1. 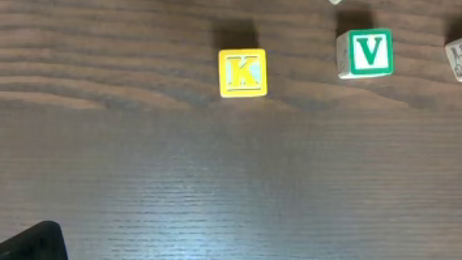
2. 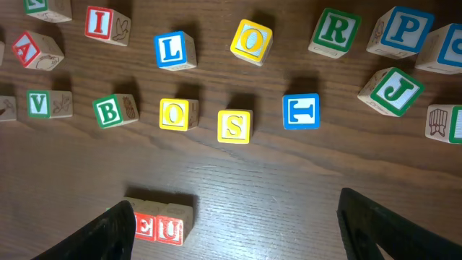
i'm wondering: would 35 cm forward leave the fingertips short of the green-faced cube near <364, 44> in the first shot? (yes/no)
No
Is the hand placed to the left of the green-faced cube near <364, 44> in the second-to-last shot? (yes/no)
Yes
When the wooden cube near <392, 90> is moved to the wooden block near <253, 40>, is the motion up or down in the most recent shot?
Up
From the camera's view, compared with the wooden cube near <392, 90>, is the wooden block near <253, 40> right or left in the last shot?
Left
